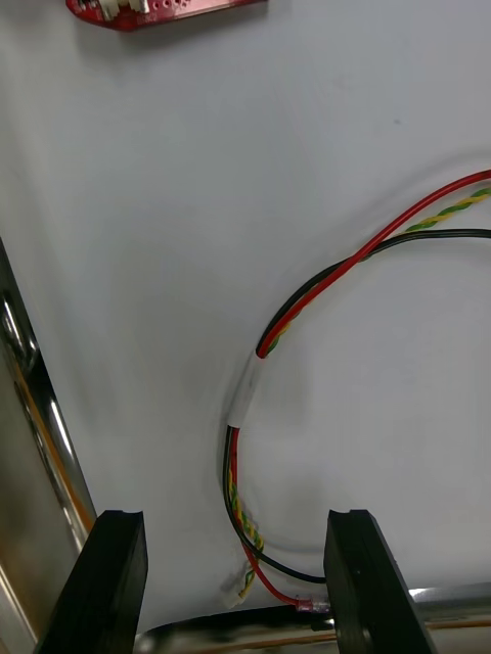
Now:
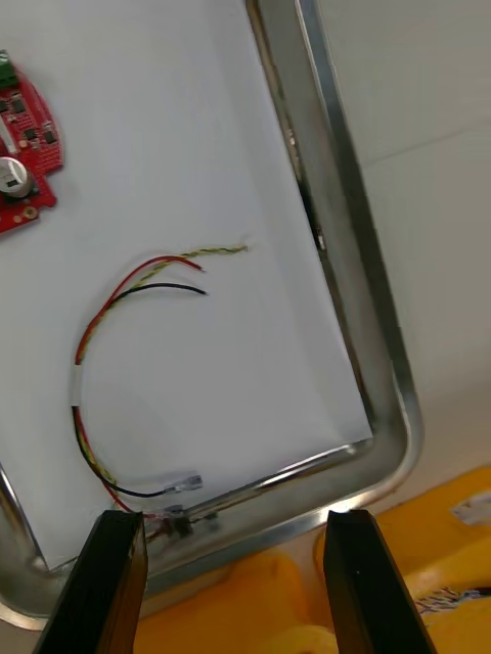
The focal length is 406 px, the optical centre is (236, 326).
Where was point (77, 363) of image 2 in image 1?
[259, 354]
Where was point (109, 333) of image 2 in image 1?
[337, 311]
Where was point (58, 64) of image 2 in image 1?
out of view
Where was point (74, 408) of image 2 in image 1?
[231, 429]
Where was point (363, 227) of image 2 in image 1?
out of view
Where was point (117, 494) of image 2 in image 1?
[257, 561]
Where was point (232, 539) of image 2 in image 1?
out of view
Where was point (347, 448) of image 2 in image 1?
out of view
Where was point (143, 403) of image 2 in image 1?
[351, 442]
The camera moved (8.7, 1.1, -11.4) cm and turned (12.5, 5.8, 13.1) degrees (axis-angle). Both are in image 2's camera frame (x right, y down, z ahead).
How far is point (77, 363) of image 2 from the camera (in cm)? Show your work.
In image 1: (259, 354)
Lens distortion: small
With the camera's turn undone = (259, 354) rotated by (-12.5, -5.8, -13.1) degrees = (235, 444)
Disparity in x = 235 − 77 = 158 px
Pixels from centre = 235 − 236 = -1 px
Depth = (focal length × move right − pixels from centre × move ahead) ÷ disparity = (406 × 8.7 − (-1) × (-11.4)) ÷ 158 = (3532.2 − 11.4) ÷ 158 = 3520.8 ÷ 158 = 22.3 cm
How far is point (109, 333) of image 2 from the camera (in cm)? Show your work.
In image 1: (337, 311)
Lens distortion: small
With the camera's turn undone = (337, 311) rotated by (-12.5, -5.8, -13.1) degrees = (299, 381)
Disparity in x = 299 − 109 = 190 px
Pixels from centre = 299 − 236 = 63 px
Depth = (focal length × move right − pixels from centre × move ahead) ÷ disparity = (406 × 8.7 − 63 × (-11.4)) ÷ 190 = (3532.2 − (-718.2)) ÷ 190 = 4250.4 ÷ 190 = 22.4 cm
